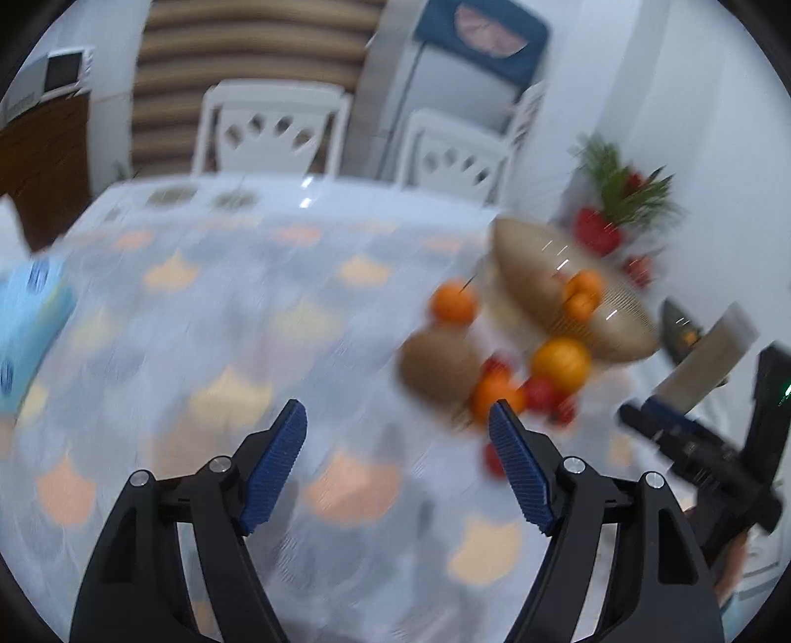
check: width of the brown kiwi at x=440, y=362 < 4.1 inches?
Yes.
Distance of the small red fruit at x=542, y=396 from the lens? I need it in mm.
Depth: 227 millimetres.
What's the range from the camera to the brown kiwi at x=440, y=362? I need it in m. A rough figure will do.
The depth is 0.19 metres.
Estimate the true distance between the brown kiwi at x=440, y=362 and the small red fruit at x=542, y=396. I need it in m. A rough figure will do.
0.10 metres
